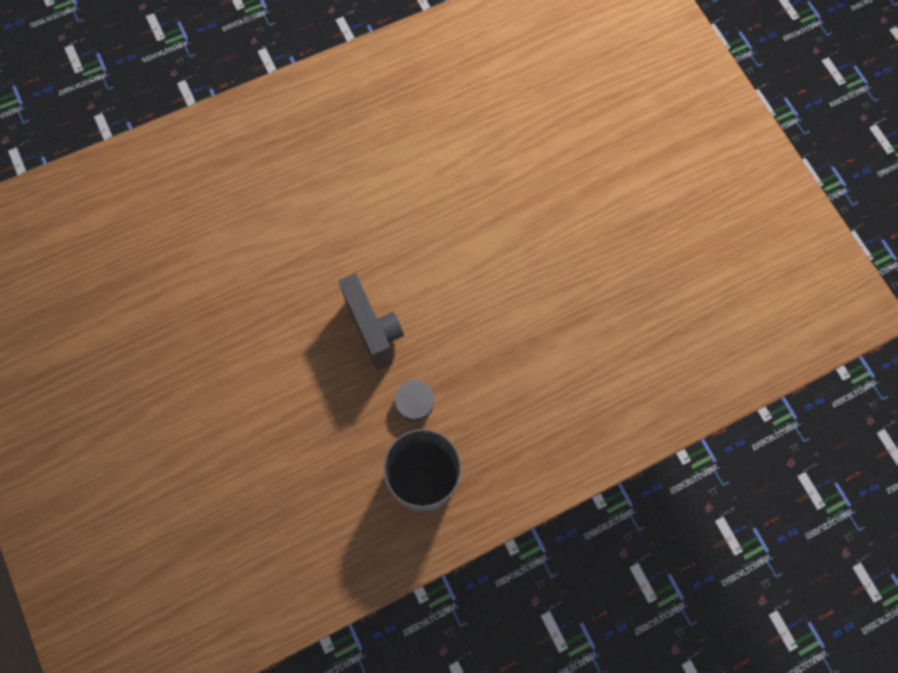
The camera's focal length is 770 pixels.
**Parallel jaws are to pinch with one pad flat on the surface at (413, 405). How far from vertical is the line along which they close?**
0 deg

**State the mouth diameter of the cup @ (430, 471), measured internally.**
9cm

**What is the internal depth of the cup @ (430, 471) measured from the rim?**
11cm

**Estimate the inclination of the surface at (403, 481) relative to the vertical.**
90 deg

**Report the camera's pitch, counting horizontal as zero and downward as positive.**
75 deg

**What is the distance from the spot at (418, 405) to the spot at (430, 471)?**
9cm

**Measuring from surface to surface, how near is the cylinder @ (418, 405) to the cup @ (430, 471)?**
3cm

